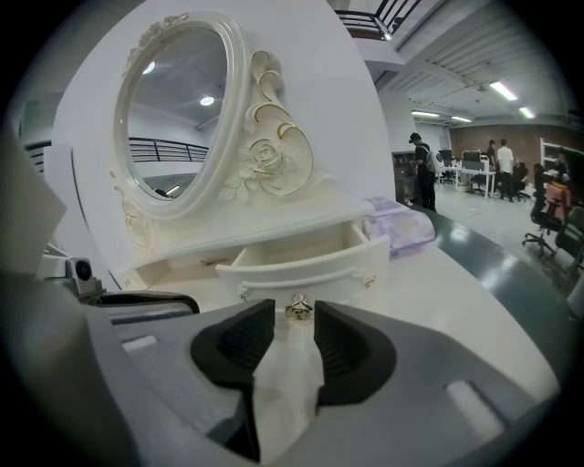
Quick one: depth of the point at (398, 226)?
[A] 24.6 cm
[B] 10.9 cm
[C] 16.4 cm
C

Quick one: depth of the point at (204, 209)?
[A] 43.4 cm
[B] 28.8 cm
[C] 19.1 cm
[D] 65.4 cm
B

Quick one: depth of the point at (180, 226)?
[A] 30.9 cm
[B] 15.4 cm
A

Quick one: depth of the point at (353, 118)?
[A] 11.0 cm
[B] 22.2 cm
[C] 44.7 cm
B

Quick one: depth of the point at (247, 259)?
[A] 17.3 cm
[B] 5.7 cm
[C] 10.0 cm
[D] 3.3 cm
A

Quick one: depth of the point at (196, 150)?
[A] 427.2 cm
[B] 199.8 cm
A

